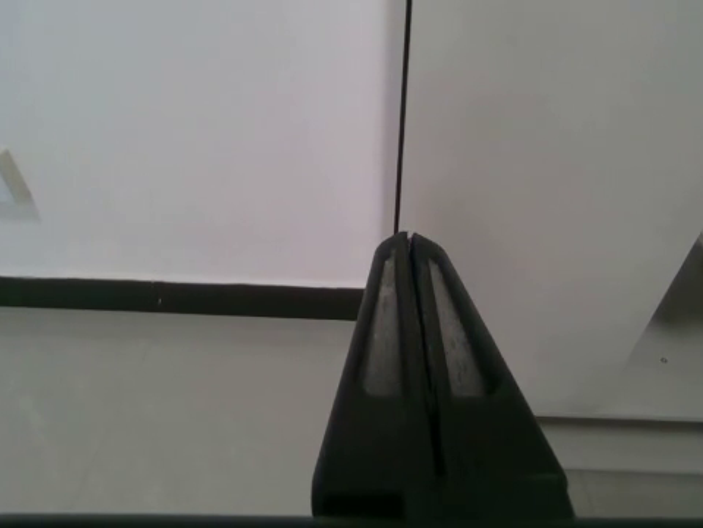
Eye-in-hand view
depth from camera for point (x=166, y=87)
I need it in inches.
about 23.5 inches
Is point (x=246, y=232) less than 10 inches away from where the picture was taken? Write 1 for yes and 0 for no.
0
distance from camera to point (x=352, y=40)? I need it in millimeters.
about 545 millimeters
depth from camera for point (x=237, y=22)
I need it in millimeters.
about 544 millimeters
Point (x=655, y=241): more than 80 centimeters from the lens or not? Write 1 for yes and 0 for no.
0
